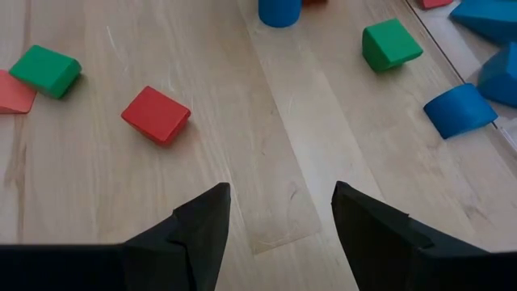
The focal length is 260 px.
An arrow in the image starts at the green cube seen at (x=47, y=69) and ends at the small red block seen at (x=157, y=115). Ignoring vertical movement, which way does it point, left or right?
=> Right
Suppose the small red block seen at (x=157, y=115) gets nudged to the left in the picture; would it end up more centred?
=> No
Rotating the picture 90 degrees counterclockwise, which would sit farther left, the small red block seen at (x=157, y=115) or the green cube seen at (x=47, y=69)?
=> The green cube
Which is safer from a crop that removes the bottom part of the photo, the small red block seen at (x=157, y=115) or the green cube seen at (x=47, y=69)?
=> The green cube
